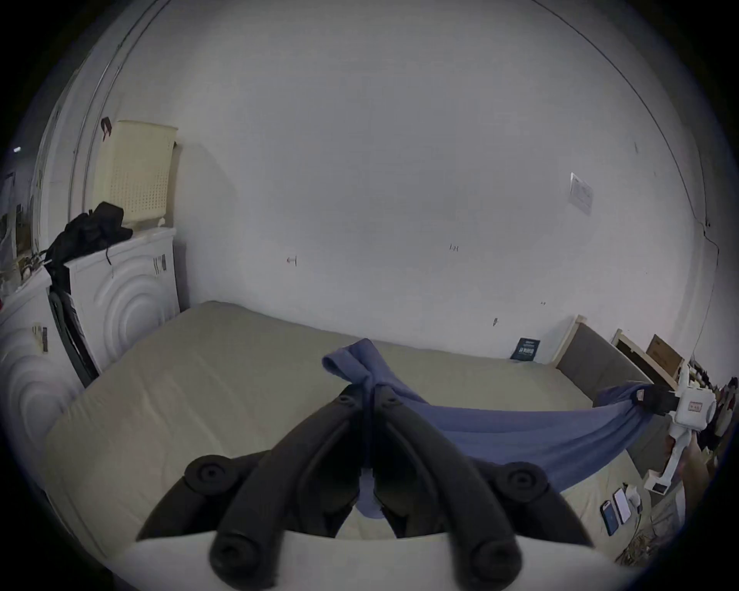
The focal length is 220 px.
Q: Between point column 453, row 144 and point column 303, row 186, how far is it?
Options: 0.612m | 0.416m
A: 0.612m
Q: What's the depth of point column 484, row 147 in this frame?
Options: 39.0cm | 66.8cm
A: 66.8cm
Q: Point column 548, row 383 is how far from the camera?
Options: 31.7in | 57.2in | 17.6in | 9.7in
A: 31.7in
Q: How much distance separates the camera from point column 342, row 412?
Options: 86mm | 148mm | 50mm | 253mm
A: 86mm
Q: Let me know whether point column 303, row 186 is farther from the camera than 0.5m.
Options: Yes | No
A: Yes
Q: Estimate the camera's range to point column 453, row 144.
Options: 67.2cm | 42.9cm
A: 67.2cm
